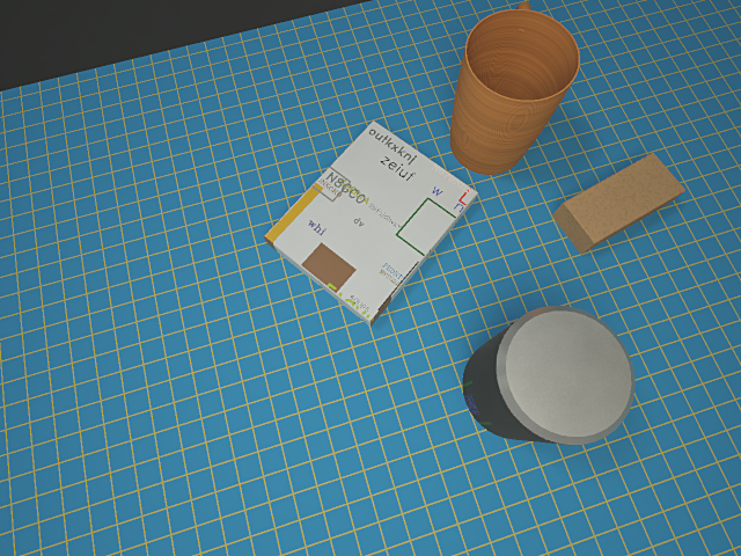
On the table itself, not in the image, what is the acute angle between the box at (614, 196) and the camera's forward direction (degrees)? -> 61
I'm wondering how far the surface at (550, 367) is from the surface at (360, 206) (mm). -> 197
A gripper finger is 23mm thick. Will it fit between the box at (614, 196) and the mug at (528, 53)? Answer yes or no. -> Yes.
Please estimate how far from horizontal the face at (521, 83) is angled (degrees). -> 86
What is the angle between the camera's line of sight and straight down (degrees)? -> 17
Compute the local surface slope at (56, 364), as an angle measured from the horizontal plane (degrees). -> 0
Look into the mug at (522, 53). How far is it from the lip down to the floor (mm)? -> 100
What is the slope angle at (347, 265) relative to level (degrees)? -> 0
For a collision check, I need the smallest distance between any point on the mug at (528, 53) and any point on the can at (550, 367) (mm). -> 138
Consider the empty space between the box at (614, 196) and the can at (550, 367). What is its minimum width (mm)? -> 88
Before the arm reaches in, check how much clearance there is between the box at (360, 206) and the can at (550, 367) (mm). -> 74
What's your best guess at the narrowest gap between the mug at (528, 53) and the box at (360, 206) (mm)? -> 21
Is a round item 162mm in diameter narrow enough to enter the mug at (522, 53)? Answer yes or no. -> No.
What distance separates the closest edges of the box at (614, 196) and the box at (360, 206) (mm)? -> 66
